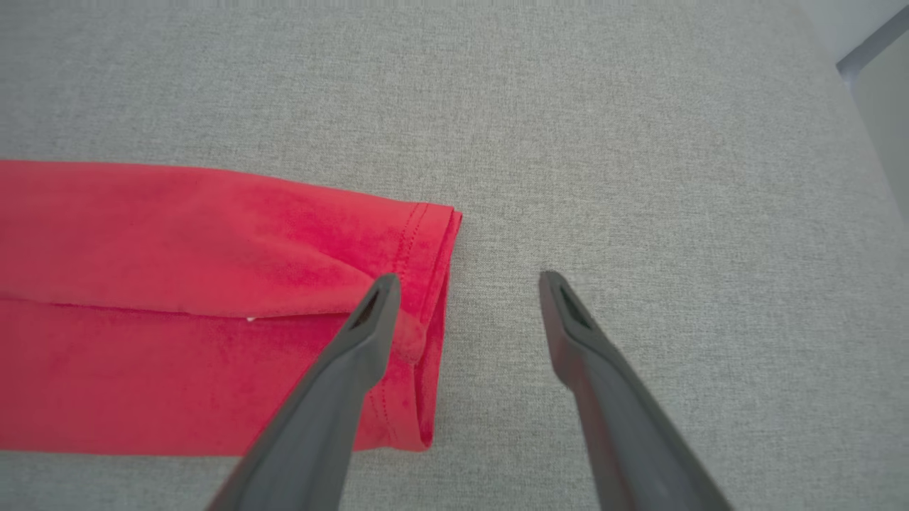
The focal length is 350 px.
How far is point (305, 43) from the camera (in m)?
0.218
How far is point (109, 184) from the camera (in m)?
0.162
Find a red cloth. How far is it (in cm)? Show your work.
Pixel: (156, 253)
Endpoints: (224, 454), (230, 172)
Apparent size = √((230 - 224)² + (454 - 172)²) = 282 px
True size ≈ 12.5 cm
Distance = focal length · true size / apparent size = 350 · 12.5 / 282 = 15.5 cm
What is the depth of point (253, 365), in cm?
15.4
